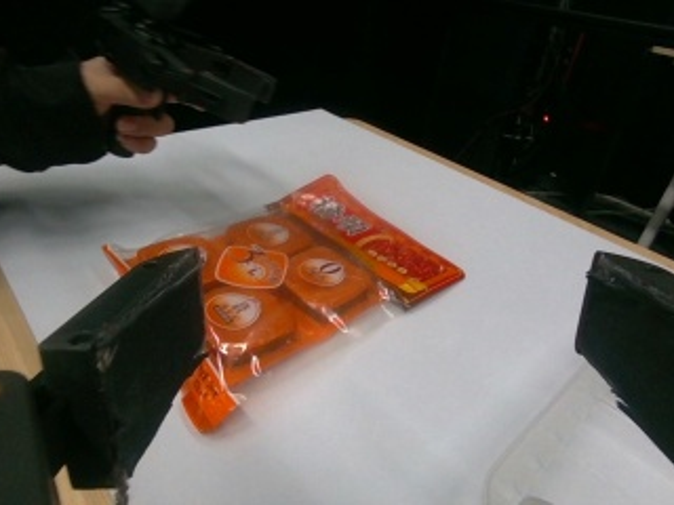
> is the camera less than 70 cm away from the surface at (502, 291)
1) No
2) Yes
2) Yes
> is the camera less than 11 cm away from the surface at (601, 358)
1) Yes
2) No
1) Yes
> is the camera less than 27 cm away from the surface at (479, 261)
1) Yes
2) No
2) No
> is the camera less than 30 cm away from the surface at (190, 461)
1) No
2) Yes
2) Yes
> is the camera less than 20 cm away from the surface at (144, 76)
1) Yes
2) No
2) No
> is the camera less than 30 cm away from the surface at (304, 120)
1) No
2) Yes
1) No
